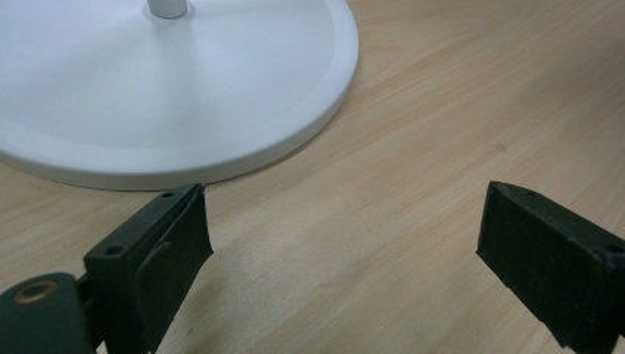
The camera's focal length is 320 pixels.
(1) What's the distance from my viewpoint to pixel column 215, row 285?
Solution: 11.4 centimetres
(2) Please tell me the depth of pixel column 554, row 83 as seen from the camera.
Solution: 21.7 centimetres
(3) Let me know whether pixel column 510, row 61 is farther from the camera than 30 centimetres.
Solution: no
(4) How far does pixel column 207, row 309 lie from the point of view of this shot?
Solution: 11.0 centimetres
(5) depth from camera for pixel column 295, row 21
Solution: 18.6 centimetres
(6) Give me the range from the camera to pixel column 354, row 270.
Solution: 12.6 centimetres
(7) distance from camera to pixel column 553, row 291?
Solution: 6.6 centimetres
